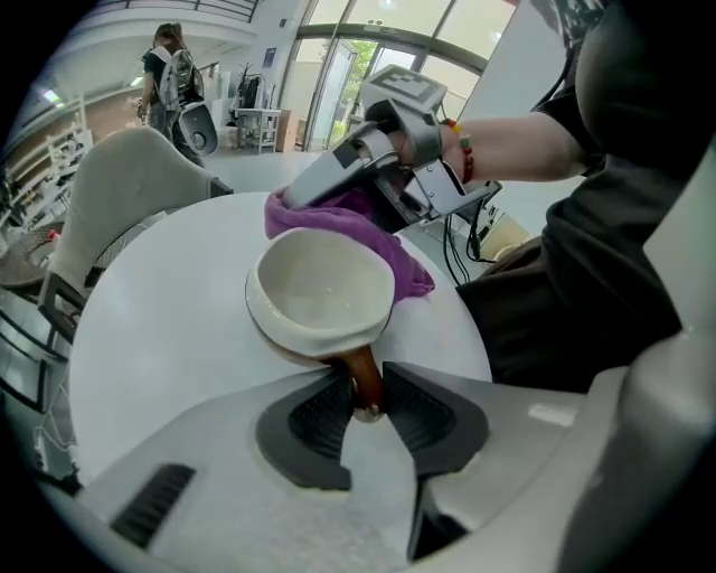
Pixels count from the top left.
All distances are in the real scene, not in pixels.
how far away is the point at <280, 323> from the point at <303, 204>
Tell me briefly.
~9.9 centimetres
What distance separates the point at <298, 215> from the camera? Tell me briefly.
About 12.5 centimetres.
quick q: the point at <371, 204> under 30 centimetres from the cam? Answer yes or no.
yes
Looking at this photo, what's the depth of the point at <219, 318>? Tell me briefly.
11.6 centimetres, roughly.
Let me know the depth of the point at <303, 204>. Tell me briefly.
It's 12.8 centimetres away.
What distance is the point at <354, 158> from the camera at? Tell me briefly.
Around 11.3 centimetres.
distance the point at <298, 215> and the point at <354, 158>
Tell me briefly.
Around 6.3 centimetres.
Am I right that the point at <246, 353> is closer to the camera than the point at <280, 323>, or not? Answer yes or no.
no
